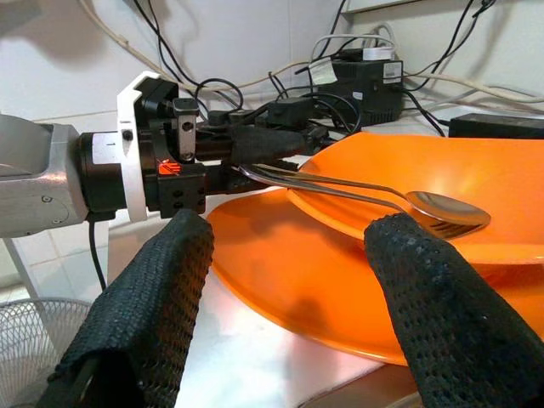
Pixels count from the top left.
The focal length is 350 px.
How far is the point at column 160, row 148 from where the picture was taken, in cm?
19.4cm
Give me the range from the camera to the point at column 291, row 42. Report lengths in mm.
745mm
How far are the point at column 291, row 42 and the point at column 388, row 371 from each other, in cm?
72.8cm
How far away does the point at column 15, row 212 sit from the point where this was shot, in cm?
17.8cm
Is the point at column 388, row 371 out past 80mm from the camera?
yes
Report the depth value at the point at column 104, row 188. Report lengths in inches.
7.7in
